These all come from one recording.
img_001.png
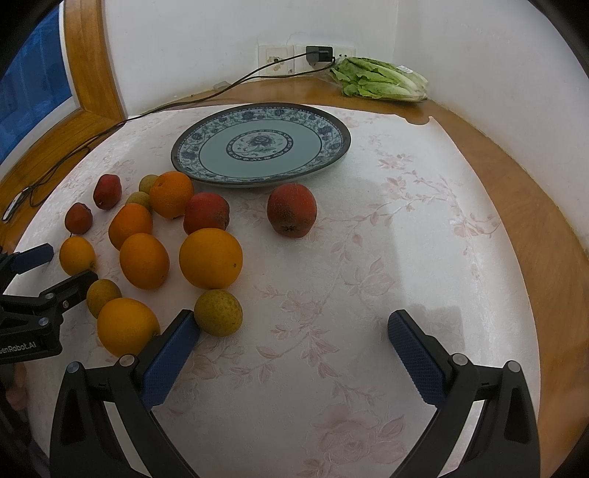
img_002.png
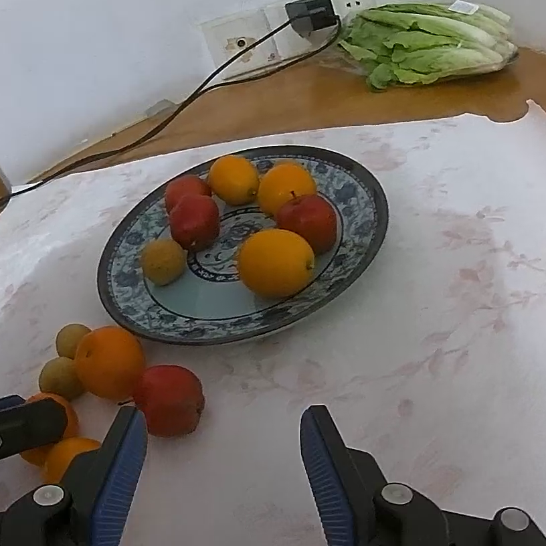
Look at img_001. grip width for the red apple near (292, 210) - 1 inch
